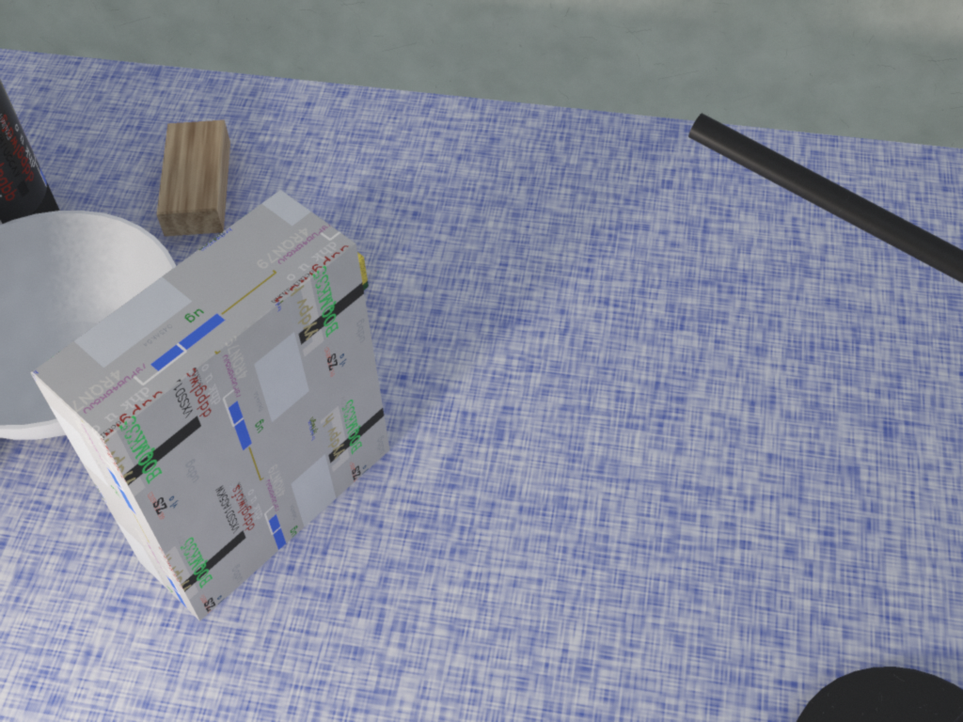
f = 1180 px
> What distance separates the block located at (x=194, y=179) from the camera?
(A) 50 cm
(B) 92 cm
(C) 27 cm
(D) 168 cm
(B)
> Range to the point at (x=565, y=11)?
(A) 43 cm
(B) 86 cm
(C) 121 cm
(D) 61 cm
(C)
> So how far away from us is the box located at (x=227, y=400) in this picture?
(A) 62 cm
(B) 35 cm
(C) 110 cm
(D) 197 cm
(A)
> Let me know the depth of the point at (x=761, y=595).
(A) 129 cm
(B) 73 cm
(B)
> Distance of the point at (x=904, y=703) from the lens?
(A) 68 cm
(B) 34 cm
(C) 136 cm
(A)
